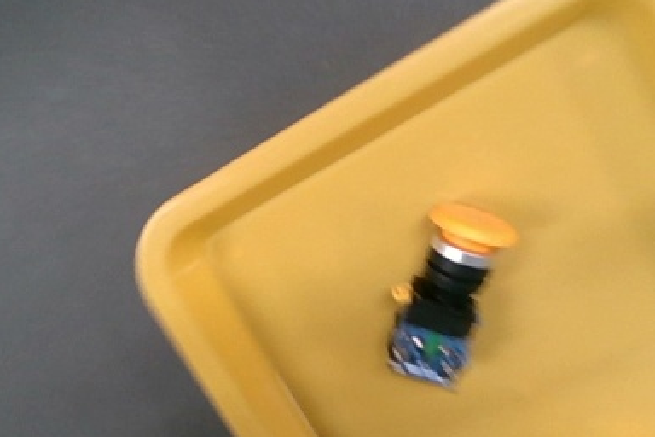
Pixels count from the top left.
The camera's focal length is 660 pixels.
If this photo were rotated 360 degrees, which side would the orange-yellow button near x=476, y=231 be on, left or right? Right
If someone blew on the orange-yellow button near x=476, y=231 from the side facing the middle of the photo, which way would it drift in the image, right or left? Right
